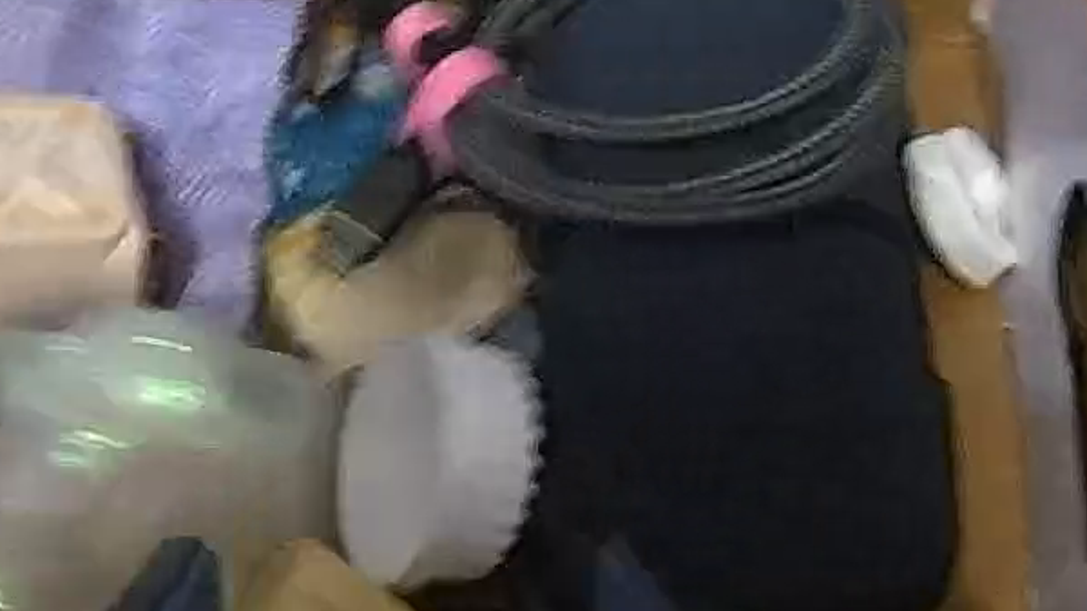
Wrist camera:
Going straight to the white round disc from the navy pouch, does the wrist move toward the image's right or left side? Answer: Left
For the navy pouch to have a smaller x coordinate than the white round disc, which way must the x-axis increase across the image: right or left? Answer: Left
